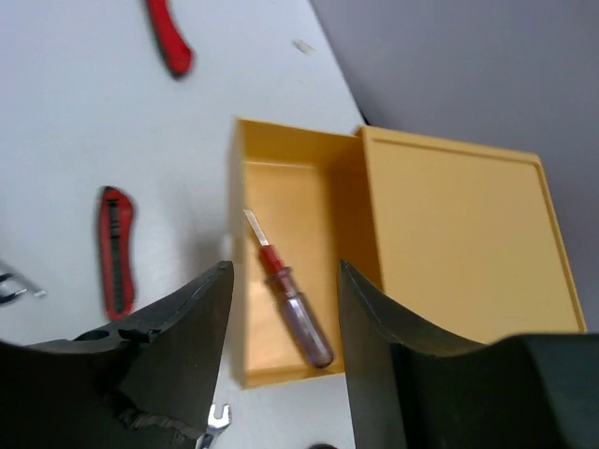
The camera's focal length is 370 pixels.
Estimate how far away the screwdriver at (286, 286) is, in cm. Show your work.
Actual size ~ 1.9 cm
Opposite edges: (274, 293), (295, 282)
Apparent size = sqrt((295 - 274)**2 + (293 - 282)**2) = 24 px
Depth = focal length * actual size / apparent size = 370 * 1.9 / 24 = 29.3 cm
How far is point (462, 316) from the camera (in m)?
0.271
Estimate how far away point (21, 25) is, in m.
0.430
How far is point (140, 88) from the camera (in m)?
0.462
